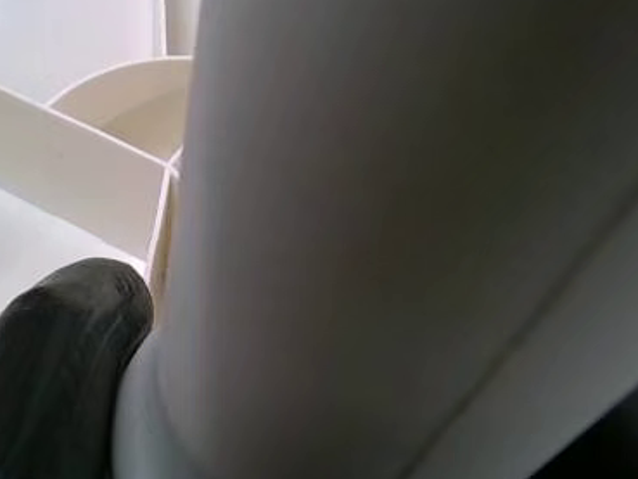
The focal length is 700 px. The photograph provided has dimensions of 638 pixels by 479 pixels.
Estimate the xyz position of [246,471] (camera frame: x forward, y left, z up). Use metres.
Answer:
(0.060, 0.006, -0.020)

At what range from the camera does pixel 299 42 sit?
1.89 inches

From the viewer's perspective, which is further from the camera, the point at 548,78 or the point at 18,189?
the point at 18,189

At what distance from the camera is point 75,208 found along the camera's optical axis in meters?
0.18

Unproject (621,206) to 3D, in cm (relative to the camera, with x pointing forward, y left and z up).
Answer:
(5.1, -2.0, 0.2)

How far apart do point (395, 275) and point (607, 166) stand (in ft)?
0.05

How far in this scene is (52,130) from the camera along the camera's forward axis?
0.550 feet

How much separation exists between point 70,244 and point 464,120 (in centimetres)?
15.7

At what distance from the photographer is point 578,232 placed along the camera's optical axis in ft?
0.17

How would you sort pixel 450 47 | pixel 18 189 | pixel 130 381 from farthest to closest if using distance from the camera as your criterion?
pixel 18 189 → pixel 130 381 → pixel 450 47

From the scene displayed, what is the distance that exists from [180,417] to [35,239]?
0.14 meters

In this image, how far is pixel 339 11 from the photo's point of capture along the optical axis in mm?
46

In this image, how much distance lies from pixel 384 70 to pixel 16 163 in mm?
159

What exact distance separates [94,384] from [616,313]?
45 millimetres

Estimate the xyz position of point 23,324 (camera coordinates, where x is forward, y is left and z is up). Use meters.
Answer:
(0.067, 0.029, -0.008)

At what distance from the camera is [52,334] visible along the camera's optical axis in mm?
65

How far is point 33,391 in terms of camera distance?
60 millimetres

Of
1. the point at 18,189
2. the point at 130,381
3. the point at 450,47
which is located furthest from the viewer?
the point at 18,189

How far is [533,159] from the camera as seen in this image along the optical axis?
0.158 ft

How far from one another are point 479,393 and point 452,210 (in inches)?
0.75

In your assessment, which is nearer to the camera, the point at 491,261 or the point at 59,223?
the point at 491,261

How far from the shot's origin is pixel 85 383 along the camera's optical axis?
6.3cm
